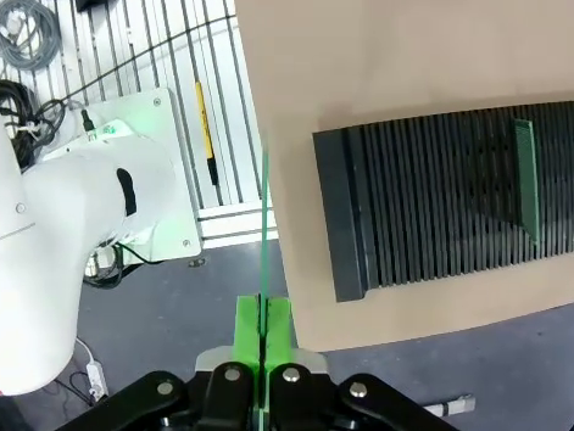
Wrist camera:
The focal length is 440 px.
Q1. Range to the surface at (x=155, y=385)? Roughly is fine. Tell me briefly.
A1. 4 in or so.

Q2. Seen from the camera, which is farther off, the rack at (x=449, y=203) or the surface at (x=244, y=222)? Tell me briefly.
A2. My answer is the surface at (x=244, y=222).

Q3. I want the one farther from the camera, the surface at (x=283, y=401) or the surface at (x=397, y=57). Tell me briefly.
A3. The farther one is the surface at (x=397, y=57).

Q4. Determine the distance from the racked BCB at (x=527, y=194) to the surface at (x=244, y=222). Roughly is fine. Tell me briefly.
A4. Looks like 15 in.

Q5. Tell which is farther away: the racked BCB at (x=527, y=194) or the surface at (x=187, y=233). Tell me briefly.
A5. The surface at (x=187, y=233) is deeper.

Q6. the depth at the surface at (x=358, y=201)? Roughly is fine. Tell me briefly.
A6. Maybe 18 in.

Q7. Estimate the distance that separates the surface at (x=187, y=233) and the rack at (x=449, y=203). Roughly is fine. Tell me briefly.
A7. My estimate is 14 in.

Q8. Find the real distance, not the image one, between the surface at (x=283, y=401) and the surface at (x=397, y=57). Roughly is fine. Tell me briefly.
A8. Roughly 17 in in a straight line.

